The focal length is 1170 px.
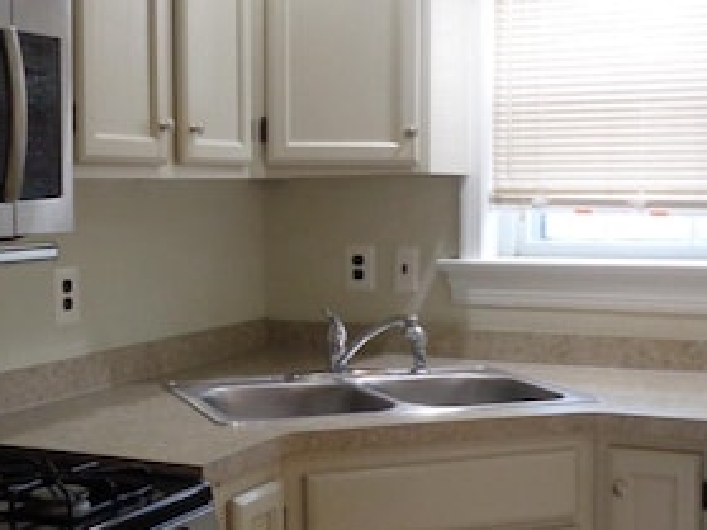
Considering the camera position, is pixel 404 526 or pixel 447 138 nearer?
pixel 404 526

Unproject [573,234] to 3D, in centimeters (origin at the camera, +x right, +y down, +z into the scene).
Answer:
(55, -7, 301)

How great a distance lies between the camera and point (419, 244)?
9.86ft

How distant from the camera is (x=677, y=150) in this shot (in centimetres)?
285

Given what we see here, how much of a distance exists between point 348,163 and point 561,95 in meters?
0.63

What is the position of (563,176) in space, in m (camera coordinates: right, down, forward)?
(0.51, -0.22, 2.95)

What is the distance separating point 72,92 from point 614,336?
57.7 inches

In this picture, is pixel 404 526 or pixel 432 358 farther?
pixel 432 358

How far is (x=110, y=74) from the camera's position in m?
2.09

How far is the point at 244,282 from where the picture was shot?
3067 millimetres

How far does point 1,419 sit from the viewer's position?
217 centimetres

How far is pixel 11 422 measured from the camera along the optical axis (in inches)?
84.8

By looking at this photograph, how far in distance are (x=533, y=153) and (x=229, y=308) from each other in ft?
2.81

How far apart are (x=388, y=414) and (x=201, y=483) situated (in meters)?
0.53

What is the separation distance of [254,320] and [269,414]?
1.76 feet

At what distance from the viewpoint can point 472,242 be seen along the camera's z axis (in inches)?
118

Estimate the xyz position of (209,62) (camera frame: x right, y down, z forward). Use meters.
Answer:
(-0.30, -0.41, 2.38)

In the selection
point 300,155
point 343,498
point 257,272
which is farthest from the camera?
point 257,272

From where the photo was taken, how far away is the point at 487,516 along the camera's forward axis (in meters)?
2.24

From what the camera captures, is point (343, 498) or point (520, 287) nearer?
point (343, 498)

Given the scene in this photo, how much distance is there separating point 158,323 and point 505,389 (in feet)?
2.64

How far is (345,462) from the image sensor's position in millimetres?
2134

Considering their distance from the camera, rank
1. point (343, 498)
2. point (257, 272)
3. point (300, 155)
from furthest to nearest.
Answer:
1. point (257, 272)
2. point (300, 155)
3. point (343, 498)
